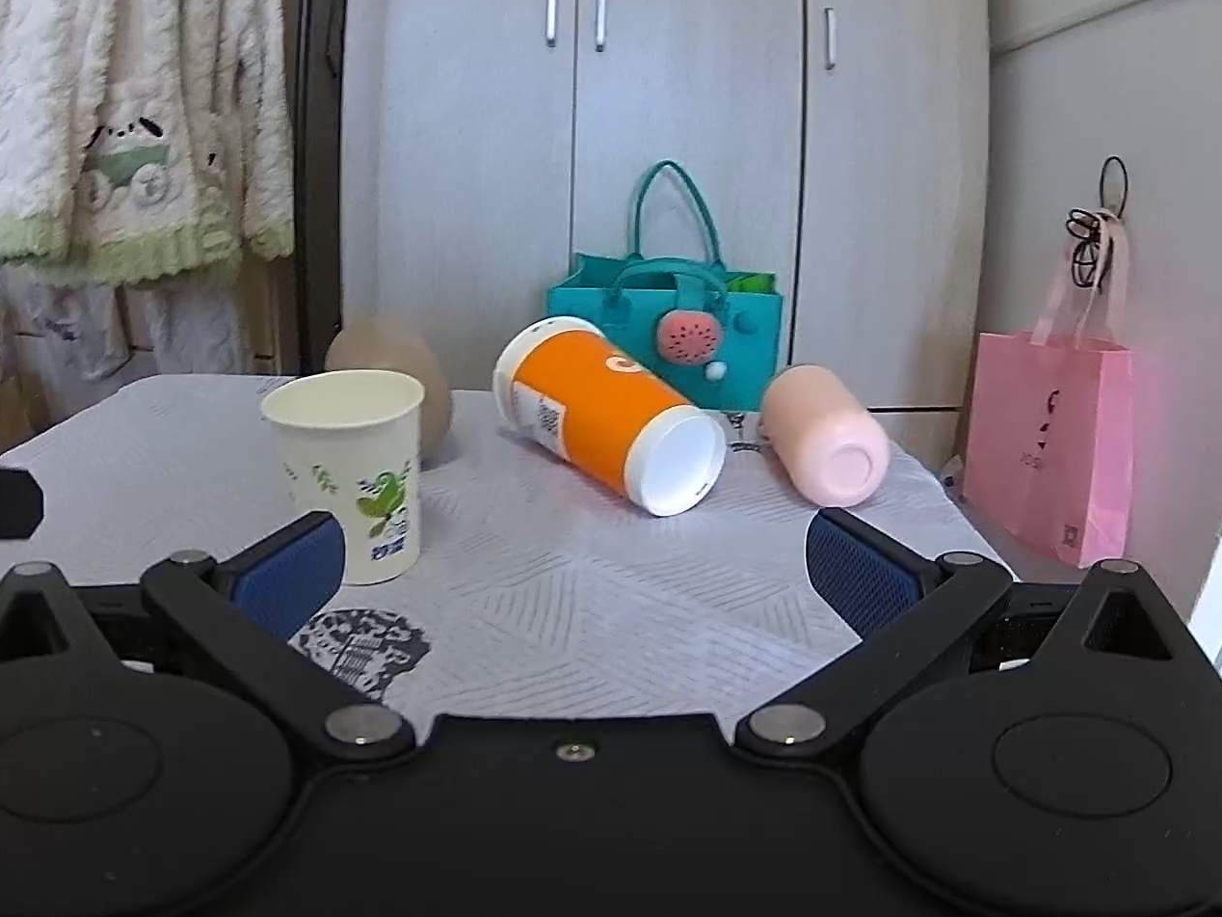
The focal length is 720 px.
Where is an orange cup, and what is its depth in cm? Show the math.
Pixel: (566, 389)
Edges: (578, 467), (641, 365)
Size in pixels = sqrt((641 - 578)**2 + (467 - 365)**2) = 120 px
Actual size ~ 6.7 cm
Depth = focal length * actual size / size in pixels = 720 * 6.7 / 120 = 40.2 cm
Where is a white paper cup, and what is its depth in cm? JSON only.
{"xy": [347, 428], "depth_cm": 26.4}
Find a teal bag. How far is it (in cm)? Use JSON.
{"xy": [630, 293], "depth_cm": 86.7}
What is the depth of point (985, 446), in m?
0.915
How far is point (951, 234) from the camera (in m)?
1.070
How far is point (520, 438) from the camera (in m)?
0.471
